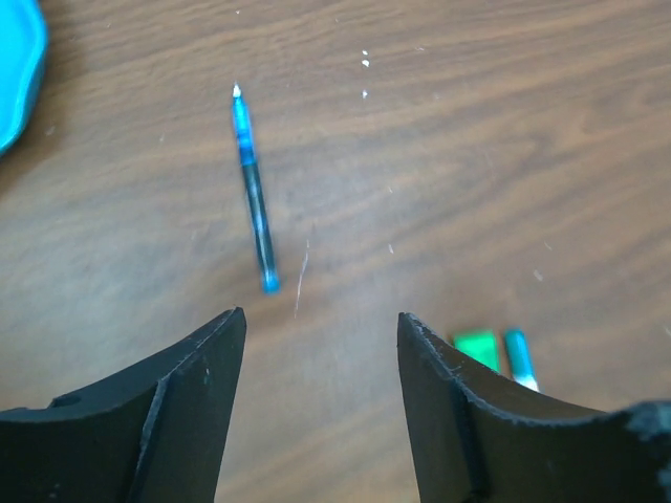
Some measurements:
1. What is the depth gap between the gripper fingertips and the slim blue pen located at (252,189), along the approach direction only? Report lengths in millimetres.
105 millimetres
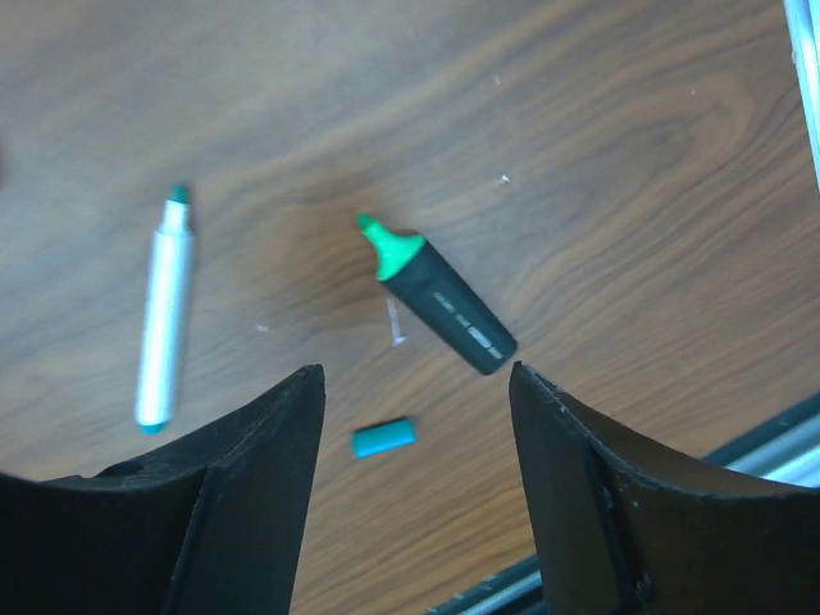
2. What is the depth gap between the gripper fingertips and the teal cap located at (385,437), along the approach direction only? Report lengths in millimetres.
31 millimetres
